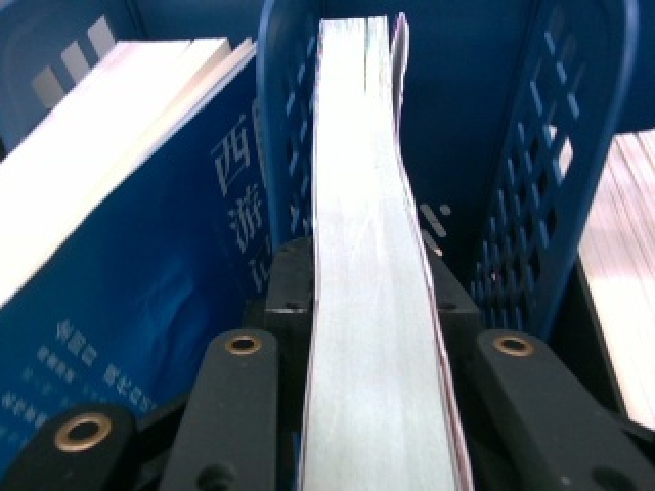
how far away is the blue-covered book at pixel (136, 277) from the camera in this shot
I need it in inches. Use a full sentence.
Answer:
Measured from the camera, the blue-covered book at pixel (136, 277) is 5.2 inches away.
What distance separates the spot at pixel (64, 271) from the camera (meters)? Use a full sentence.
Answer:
The estimated depth of the spot at pixel (64, 271) from the camera is 0.106 meters.
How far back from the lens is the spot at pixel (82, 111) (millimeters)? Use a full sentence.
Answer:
The spot at pixel (82, 111) lies at roughly 144 millimeters from the camera.
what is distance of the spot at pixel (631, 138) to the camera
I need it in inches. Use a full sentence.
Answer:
The distance between the lens and the spot at pixel (631, 138) is 6.5 inches.
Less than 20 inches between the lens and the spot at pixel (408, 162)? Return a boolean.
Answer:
True
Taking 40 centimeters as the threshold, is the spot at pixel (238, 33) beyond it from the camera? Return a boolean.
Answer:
False
